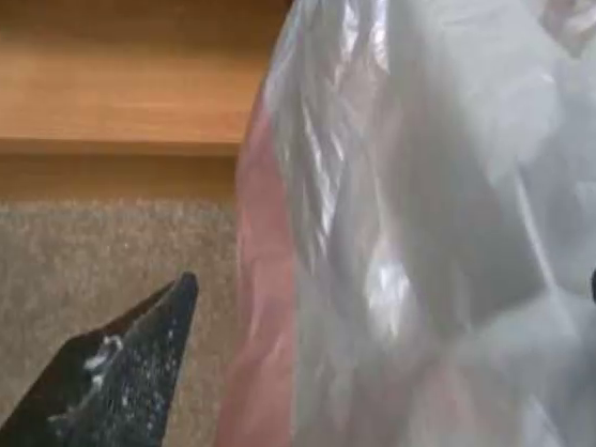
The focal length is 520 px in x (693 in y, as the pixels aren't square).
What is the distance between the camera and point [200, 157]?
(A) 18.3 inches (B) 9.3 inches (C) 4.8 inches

A

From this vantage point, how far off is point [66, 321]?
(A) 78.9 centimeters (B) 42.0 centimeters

B

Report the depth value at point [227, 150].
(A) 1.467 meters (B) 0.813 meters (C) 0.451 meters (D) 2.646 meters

C

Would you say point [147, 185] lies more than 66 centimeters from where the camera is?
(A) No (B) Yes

A

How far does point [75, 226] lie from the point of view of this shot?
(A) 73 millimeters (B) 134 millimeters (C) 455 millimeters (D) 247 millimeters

C

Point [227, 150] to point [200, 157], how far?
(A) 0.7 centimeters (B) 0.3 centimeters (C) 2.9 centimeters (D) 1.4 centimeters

C

